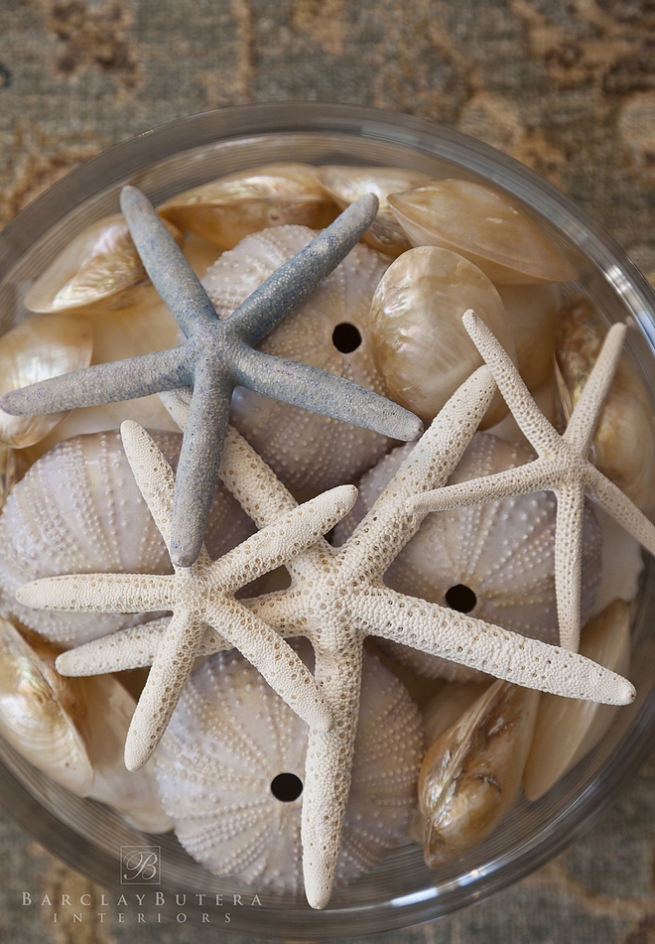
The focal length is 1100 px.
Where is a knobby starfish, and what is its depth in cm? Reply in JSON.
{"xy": [365, 610], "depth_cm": 31.7}
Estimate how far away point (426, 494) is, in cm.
31.1
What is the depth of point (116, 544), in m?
0.328
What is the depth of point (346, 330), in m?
0.345
